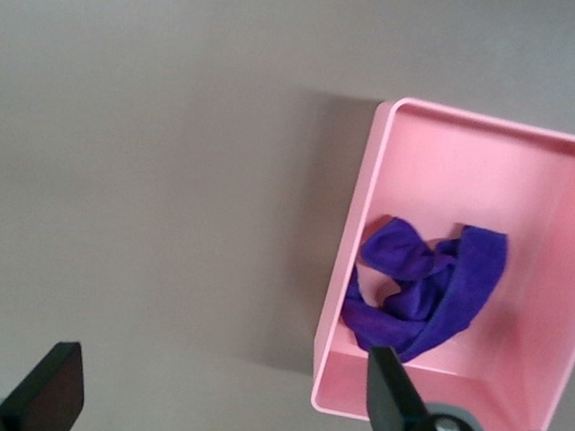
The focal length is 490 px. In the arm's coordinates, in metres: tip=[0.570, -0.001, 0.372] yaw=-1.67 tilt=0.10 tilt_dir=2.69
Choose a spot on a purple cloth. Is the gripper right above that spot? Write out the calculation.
Purple cloth: pixel (447, 283)
Spot straight below the gripper: (261, 161)
Offset right in the picture ≈ 0.197 m
Offset up in the picture ≈ -0.126 m
Picture right, in the arm's axes = (cos(yaw), sin(yaw)) = (cos(-1.67), sin(-1.67)) = (-0.099, -0.995)
Picture up, in the arm's axes = (-sin(yaw), cos(yaw)) = (0.995, -0.099)
Move = offset right × picture right + offset up × picture up = 0.197 × (-0.099, -0.995) + (-0.126) × (0.995, -0.099) = (-0.145, -0.184) m
Goal = tip + move = (0.570, -0.001) + (-0.145, -0.184) = (0.425, -0.185) m
Distance to move = √((-0.145)² + (-0.184)²) = 0.234 m
Lined up (within 0.02 m)? 0.234 ≥ 0.02, so no
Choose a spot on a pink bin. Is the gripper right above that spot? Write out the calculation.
Pink bin: pixel (444, 168)
Spot straight below the gripper: (261, 161)
Offset right in the picture ≈ 0.199 m
Offset up in the picture ≈ -0.008 m
Picture right, in the arm's axes = (cos(yaw), sin(yaw)) = (cos(-1.67), sin(-1.67)) = (-0.099, -0.995)
Picture up, in the arm's axes = (-sin(yaw), cos(yaw)) = (0.995, -0.099)
Move = offset right × picture right + offset up × picture up = 0.199 × (-0.099, -0.995) + (-0.008) × (0.995, -0.099) = (-0.028, -0.197) m
Goal = tip + move = (0.570, -0.001) + (-0.028, -0.197) = (0.542, -0.198) m
Distance to move = √((-0.028)² + (-0.197)²) = 0.199 m
Lined up (within 0.02 m)? 0.199 ≥ 0.02, so no
